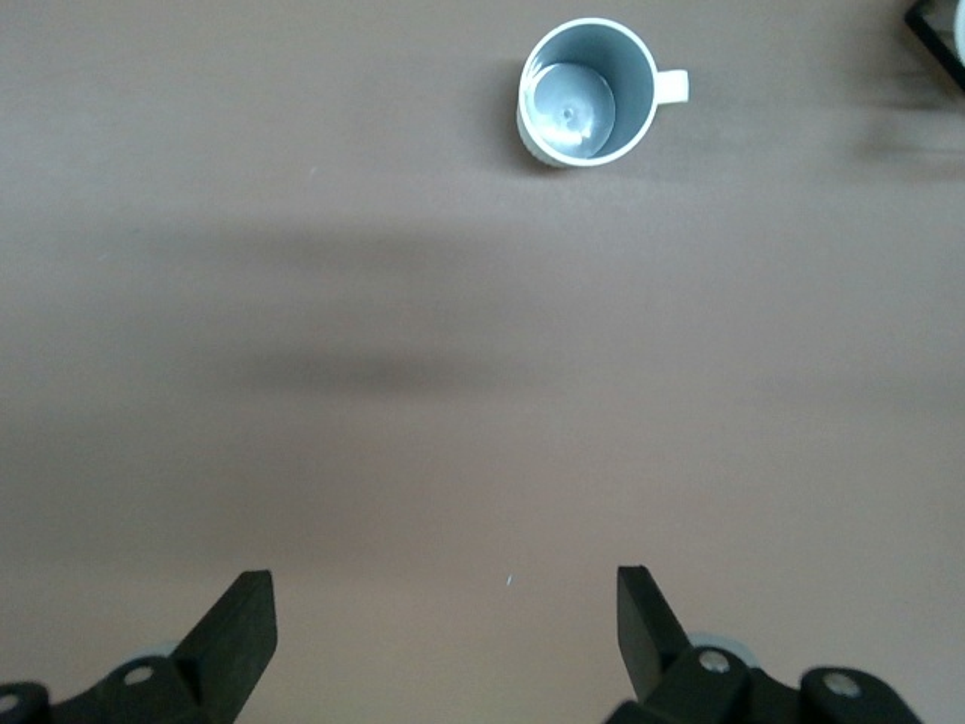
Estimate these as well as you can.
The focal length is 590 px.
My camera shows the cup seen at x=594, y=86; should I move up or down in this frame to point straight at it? Up, in the camera frame.
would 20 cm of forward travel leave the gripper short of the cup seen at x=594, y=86 Yes.
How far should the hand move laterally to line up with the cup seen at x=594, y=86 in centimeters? It comes to 9.2 cm right.
